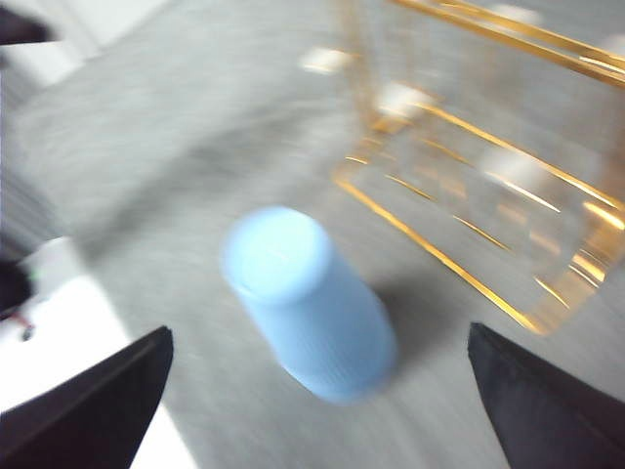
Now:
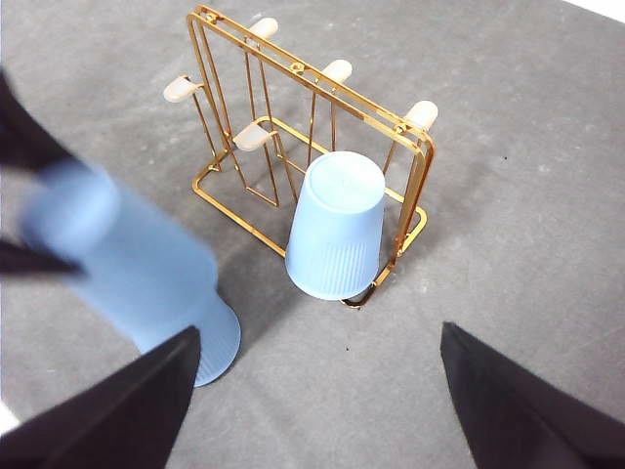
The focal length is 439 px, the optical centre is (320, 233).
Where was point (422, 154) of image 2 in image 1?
out of view
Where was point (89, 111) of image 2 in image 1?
[248, 110]
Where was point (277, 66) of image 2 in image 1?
[448, 18]
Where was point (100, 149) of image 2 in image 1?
[255, 146]
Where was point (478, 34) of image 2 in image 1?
out of view
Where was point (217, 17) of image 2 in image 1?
out of view
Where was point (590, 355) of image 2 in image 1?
out of view
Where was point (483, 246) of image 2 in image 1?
out of view
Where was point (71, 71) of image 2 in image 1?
[235, 75]
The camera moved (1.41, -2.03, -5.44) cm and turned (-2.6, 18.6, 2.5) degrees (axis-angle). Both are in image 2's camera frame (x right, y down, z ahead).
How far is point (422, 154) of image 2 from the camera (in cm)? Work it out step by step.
Same point in image 1: out of view, so can't triangulate
Depth by eye: about 29.3 cm
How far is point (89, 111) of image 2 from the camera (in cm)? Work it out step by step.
Same point in image 1: (248, 110)
Lens distortion: small
Corrected for the turn = (248, 110) rotated by (2.6, -18.6, -2.5) degrees = (78, 79)
Disparity in y = 79 - 111 = -32 px
Pixels from centre = 79 - 233 = -154 px
Depth = (focal length * move down - pixels from centre * move ahead) / disparity = (439 * (-2.03) - (-154) * (-5.44)) / (-32) = (-891.17 - 837.76) / (-32) = -1728.93 / (-32) = 54.0 cm
